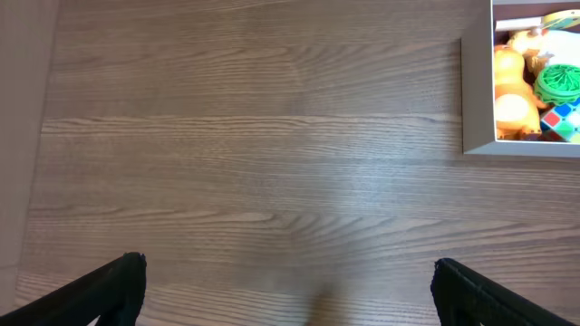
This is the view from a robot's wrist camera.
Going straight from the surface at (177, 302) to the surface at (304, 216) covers 24.8 cm.
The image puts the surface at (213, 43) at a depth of 52.9 cm.
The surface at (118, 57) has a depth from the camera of 55.2 cm.
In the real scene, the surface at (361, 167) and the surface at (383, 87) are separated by 13.6 cm, point to point.
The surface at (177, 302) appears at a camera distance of 47.1 cm.
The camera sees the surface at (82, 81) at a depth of 55.6 cm.
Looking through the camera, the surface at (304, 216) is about 46.4 cm away.
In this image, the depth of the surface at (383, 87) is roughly 47.6 cm.
